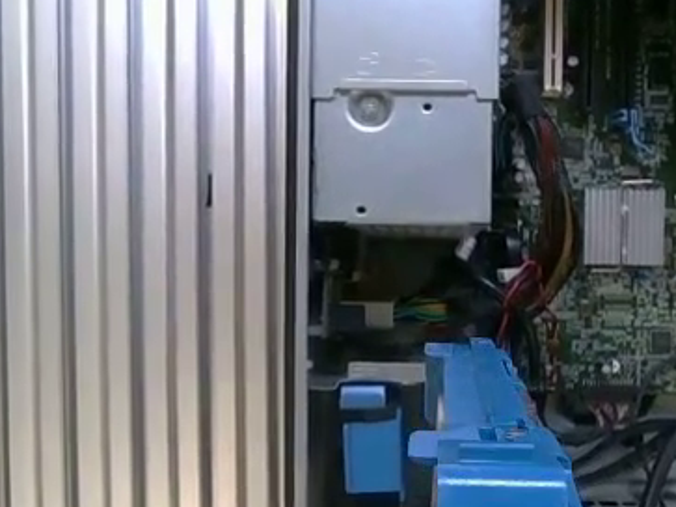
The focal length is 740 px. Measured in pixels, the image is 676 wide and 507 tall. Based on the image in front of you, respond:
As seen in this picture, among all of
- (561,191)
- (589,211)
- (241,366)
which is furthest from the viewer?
(241,366)

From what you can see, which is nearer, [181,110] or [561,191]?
[561,191]

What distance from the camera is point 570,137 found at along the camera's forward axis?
0.392m

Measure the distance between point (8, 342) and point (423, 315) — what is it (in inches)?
9.65

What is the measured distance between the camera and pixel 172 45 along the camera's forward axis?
0.435m

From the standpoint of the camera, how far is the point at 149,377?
429mm

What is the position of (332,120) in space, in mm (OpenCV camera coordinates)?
(-1, -46, 261)

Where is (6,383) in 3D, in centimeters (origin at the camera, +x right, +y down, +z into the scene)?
(-18.7, 7.4, 43.5)

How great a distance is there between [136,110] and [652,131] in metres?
0.287

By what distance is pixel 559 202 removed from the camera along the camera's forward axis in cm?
33.0

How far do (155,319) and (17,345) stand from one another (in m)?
0.079

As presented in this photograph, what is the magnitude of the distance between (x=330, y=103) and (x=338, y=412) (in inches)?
4.40

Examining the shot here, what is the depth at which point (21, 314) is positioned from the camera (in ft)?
1.425

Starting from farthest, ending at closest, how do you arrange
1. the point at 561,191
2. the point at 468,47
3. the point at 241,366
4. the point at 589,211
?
the point at 241,366
the point at 589,211
the point at 561,191
the point at 468,47

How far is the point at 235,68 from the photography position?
1.419ft

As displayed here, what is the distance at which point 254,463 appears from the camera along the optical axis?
42.2 centimetres

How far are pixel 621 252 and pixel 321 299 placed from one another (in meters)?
0.189

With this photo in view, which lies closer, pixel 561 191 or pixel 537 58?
pixel 561 191

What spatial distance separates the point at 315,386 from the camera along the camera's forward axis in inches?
10.65

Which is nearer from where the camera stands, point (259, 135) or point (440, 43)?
point (440, 43)

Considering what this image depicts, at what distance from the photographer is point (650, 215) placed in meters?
0.383

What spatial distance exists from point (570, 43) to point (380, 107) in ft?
0.600

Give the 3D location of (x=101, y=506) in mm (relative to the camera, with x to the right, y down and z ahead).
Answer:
(-135, 145, 428)
